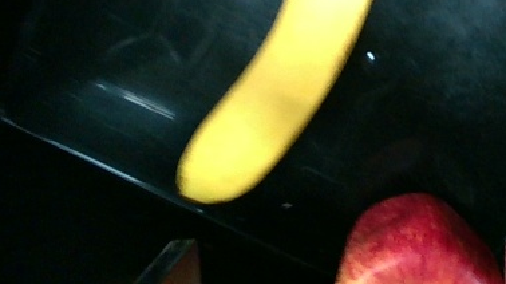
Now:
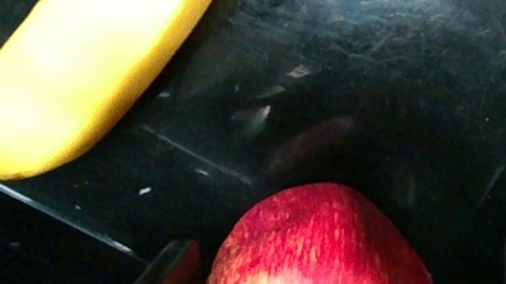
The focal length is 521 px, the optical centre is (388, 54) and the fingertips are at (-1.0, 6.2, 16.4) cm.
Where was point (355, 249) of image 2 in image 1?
[446, 235]
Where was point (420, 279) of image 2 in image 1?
[487, 255]
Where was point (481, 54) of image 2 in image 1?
out of view
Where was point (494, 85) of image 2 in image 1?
out of view
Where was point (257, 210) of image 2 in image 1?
[372, 213]
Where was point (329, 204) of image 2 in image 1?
[424, 206]
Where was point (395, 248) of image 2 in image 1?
[470, 236]
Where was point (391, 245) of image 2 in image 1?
[467, 235]
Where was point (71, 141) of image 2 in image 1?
[256, 174]
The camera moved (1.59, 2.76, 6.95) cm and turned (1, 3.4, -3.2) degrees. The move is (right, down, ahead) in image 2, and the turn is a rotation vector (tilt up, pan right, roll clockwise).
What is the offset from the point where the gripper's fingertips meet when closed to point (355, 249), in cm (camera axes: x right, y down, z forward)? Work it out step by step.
Match in image 1: (446, 235)
Lens distortion: small
Without the rotation = (446, 235) rotated by (-1, -3.4, 3.2) degrees = (405, 247)
Disparity in x = 405 - 355 = 50 px
Pixels from centre = 405 - 388 = 17 px
Depth = (focal length * move right - pixels from centre * move ahead) / disparity = (521 * 1.59 - 17 * 6.95) / 50 = (828.39 - 118.15) / 50 = 710.24 / 50 = 14.2 cm
Right of the camera = (x - centre x) * depth / focal length = (355 - 388) * 14.2 / 521 = -0.9 cm
Down from the camera = (y - centre y) * depth / focal length = (249 - 54) * 14.2 / 521 = 5.3 cm
Offset = (right, down, depth) - fingertips = (-0.9, 5.3, 14.2) - (-1.0, 6.2, 16.4) = (0.1, -0.9, -2.2) cm
Between the fingers? maybe
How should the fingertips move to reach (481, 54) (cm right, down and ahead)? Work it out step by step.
Match in image 1: out of view, so can't triangulate
Depth ≈ 17.8 cm
Right of the camera = (x - centre x) * depth / focal length = (481 - 388) * 17.8 / 521 = 3.2 cm
Down from the camera = (y - centre y) * depth / focal length = (54 - 54) * 17.8 / 521 = 0.0 cm
Offset = (right, down, depth) - fingertips = (3.2, 0.0, 17.8) - (-1.0, 6.2, 16.4) = (4.2, -6.2, 1.4) cm
Between the fingers? no
